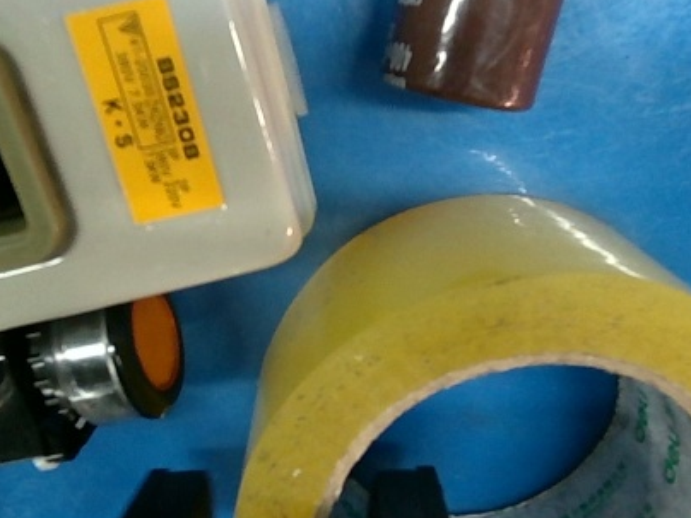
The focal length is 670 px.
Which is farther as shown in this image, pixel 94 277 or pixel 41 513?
pixel 41 513

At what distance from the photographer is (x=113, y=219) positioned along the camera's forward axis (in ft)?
0.323

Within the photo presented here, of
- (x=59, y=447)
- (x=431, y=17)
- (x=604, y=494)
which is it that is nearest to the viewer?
(x=431, y=17)

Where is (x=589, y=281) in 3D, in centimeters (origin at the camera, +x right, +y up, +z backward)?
(3.9, -0.4, -10.7)

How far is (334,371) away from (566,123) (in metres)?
0.078

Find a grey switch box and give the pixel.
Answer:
[19,108]

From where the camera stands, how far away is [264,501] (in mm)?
121

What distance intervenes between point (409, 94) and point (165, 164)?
0.065 m

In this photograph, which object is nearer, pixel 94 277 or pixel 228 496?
pixel 94 277

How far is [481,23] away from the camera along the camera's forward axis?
0.115 metres

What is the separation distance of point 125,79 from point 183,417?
103mm

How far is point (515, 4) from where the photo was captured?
0.114 meters

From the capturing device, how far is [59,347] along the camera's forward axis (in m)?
0.128

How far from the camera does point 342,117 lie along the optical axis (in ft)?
0.473

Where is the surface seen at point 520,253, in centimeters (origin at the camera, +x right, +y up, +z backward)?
(3.1, 0.1, -11.7)

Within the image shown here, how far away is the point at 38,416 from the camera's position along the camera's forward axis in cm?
13.5

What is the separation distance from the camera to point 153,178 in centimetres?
9.7

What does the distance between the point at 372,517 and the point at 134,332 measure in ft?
0.197
